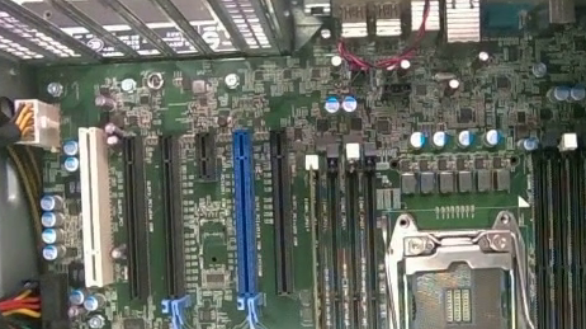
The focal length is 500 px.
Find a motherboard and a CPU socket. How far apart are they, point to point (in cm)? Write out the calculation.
Motherboard: pixel (258, 215), depth ≈ 28.1 cm
CPU socket: pixel (455, 281), depth ≈ 27.8 cm
Offset in the image plane ≈ 11.6 cm
Depth offset = 28.1 - 27.8 = 0.3 cm
Total distance = sqrt(offset in the image plane^2 + depth offset^2) = sqrt(11.6^2 + 0.3^2) = 11.6 cm
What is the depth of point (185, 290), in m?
0.282
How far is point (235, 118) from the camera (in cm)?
28.1
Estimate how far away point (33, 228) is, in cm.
28.0
